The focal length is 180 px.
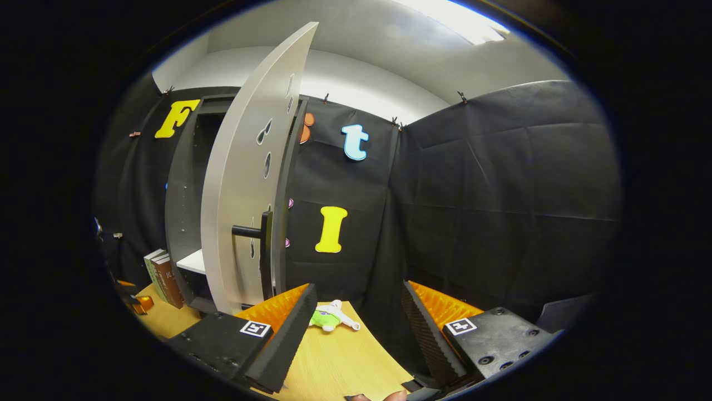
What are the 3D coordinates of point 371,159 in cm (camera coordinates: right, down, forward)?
(10.3, -37.5, 125.7)

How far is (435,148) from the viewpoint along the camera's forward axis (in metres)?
0.963

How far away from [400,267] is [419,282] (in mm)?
215

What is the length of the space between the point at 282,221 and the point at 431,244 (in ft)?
2.475

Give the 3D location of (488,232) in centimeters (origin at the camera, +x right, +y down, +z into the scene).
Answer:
(54.9, 13.3, 59.7)

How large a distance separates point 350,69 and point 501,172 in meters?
1.688

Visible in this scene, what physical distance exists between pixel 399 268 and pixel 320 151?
0.997 metres

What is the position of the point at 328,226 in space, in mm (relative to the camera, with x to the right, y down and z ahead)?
(-184, 162, 1126)

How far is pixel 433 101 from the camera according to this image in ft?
6.409

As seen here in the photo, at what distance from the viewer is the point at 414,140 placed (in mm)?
1168

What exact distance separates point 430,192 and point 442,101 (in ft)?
7.324

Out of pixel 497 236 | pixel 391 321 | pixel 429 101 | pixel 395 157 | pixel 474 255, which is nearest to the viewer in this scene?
pixel 497 236

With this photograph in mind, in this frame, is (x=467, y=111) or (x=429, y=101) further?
(x=429, y=101)

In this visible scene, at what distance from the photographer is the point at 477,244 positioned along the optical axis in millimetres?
629

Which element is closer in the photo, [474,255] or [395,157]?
[474,255]

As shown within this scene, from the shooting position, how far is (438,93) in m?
1.903

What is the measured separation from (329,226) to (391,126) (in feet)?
3.424

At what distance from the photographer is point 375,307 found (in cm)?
117.6

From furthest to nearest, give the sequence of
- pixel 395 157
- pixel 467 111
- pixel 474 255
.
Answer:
pixel 395 157 → pixel 467 111 → pixel 474 255

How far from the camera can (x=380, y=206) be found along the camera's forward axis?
1311 millimetres

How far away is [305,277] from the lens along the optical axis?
1060 mm

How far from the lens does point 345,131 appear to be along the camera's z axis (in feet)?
3.731

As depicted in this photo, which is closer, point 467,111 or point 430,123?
point 467,111
